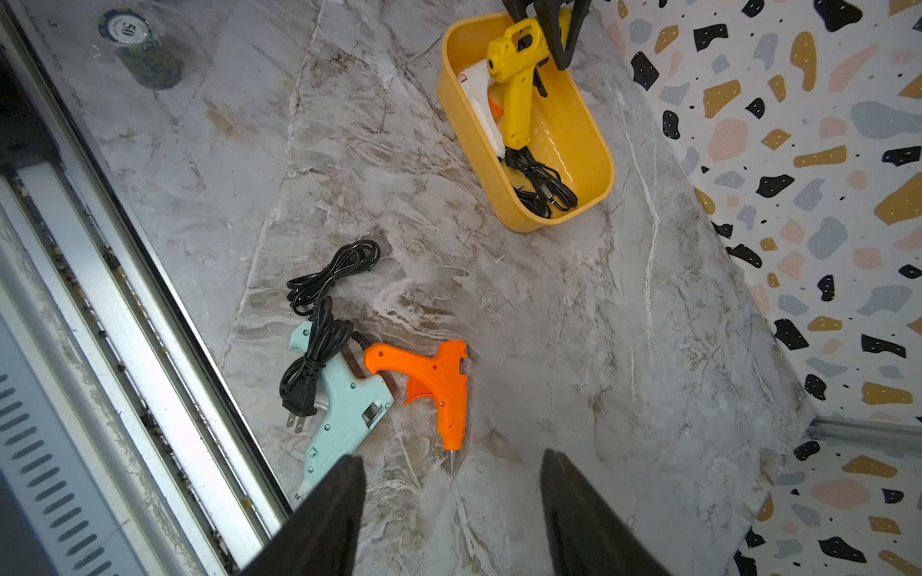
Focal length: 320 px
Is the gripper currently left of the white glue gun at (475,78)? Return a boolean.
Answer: true
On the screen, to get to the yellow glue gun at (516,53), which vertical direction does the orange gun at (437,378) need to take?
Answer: up
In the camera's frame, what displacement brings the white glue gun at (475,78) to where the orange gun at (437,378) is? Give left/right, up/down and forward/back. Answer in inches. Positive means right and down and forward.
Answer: (-1.7, 12.8, -2.7)
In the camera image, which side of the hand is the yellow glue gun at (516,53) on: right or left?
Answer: right
